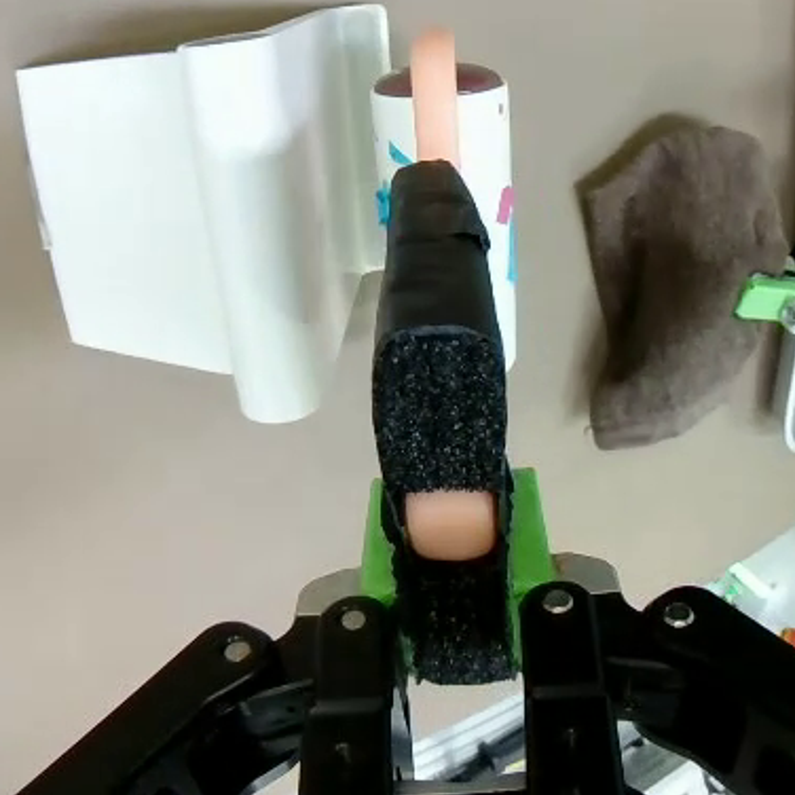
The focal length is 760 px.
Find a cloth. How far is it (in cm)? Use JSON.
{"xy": [675, 280], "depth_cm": 37.8}
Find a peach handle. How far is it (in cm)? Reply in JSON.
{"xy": [434, 70], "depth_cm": 16.0}
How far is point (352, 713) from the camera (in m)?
0.089
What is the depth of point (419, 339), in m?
0.106
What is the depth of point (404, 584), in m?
0.115
